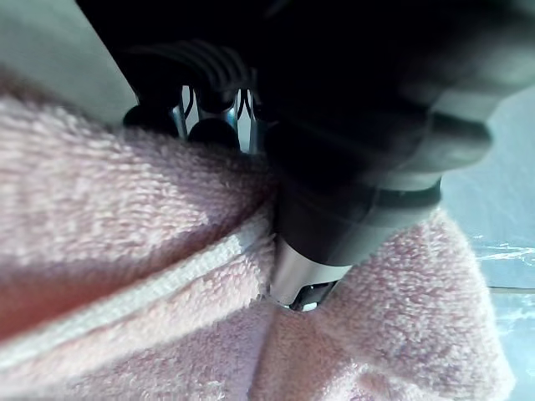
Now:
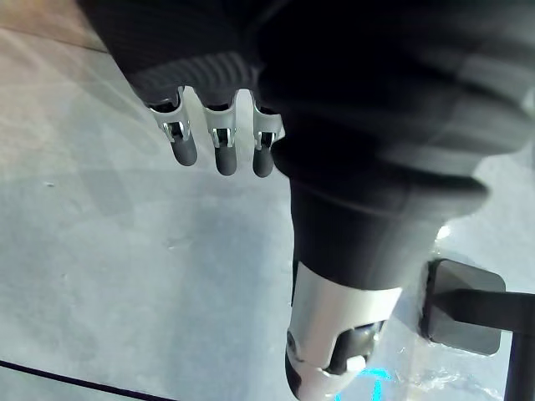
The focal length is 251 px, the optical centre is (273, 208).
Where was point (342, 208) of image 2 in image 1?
on the gripper
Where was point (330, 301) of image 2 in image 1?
moved
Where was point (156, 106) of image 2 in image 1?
on the gripper
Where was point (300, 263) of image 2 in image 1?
on the gripper
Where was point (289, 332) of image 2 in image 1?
moved
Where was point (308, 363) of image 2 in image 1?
moved
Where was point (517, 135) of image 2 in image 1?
on the gripper
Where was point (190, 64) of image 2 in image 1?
on the gripper
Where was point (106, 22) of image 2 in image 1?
on the gripper
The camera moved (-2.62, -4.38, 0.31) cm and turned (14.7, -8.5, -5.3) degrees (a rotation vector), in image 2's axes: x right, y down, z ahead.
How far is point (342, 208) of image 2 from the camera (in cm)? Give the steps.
In image 1: it moves with the camera, so can't triangulate
Depth ≈ 5.2 cm
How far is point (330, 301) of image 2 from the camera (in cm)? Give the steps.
In image 1: it moved, so can't triangulate
Depth ≈ 6.5 cm
